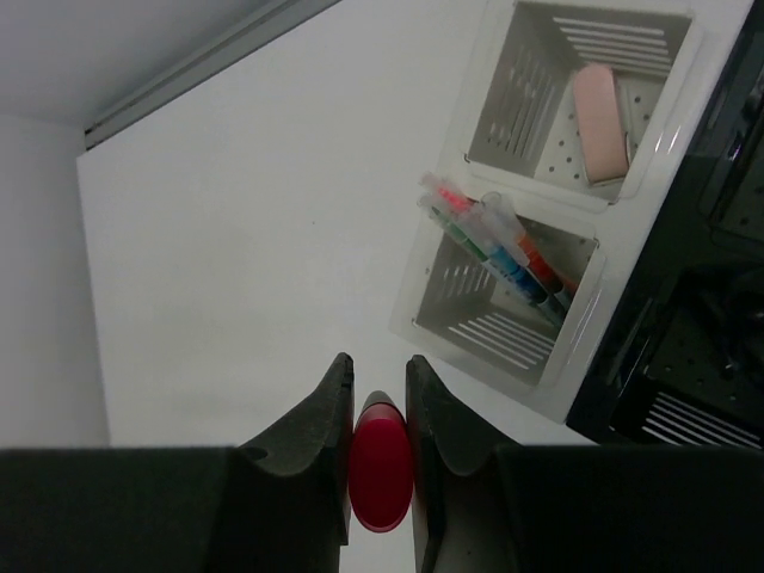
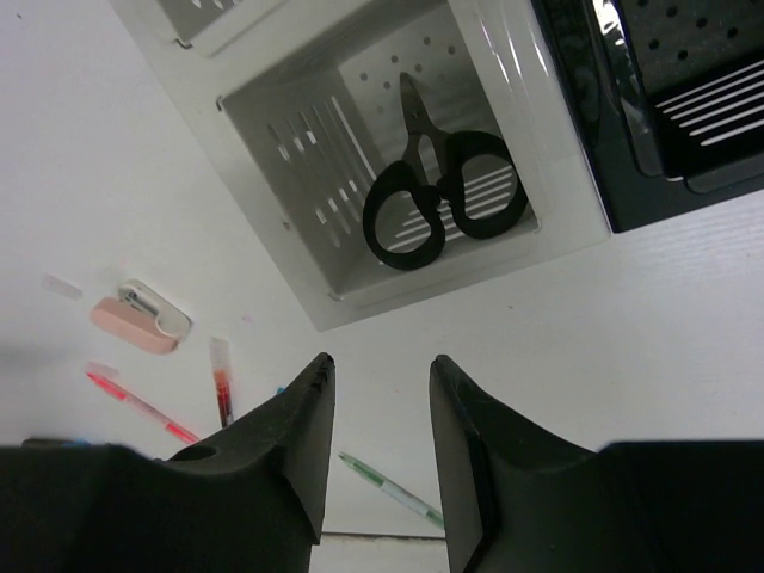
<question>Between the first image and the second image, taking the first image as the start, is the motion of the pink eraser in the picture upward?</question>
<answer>no</answer>
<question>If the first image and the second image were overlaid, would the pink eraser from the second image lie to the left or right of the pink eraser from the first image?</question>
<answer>left</answer>
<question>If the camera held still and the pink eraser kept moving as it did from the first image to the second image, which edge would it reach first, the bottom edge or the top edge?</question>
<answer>the bottom edge</answer>
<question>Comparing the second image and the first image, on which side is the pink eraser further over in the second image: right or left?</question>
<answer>left</answer>
